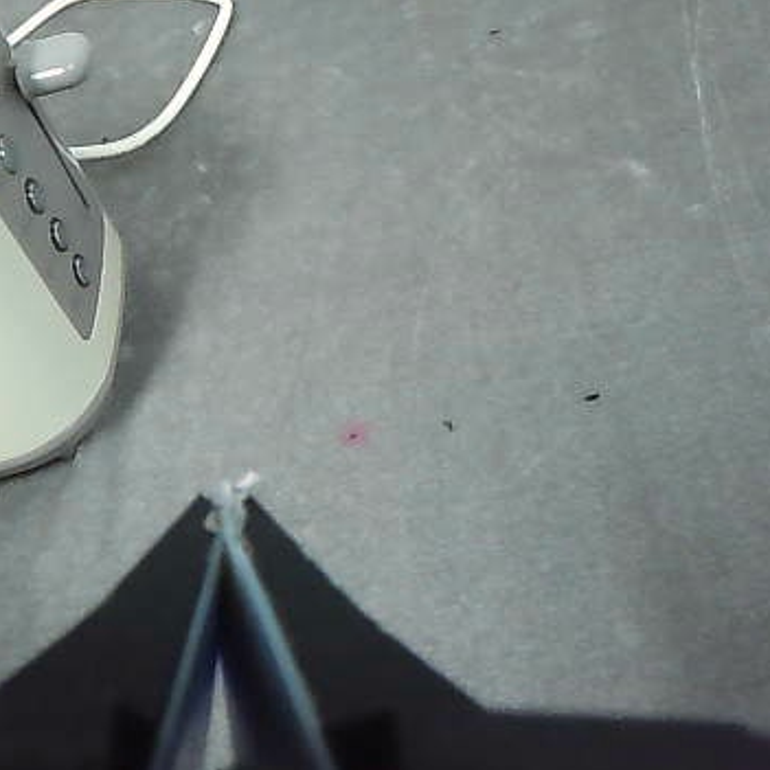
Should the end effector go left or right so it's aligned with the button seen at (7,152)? left
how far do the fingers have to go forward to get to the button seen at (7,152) about 0.244m
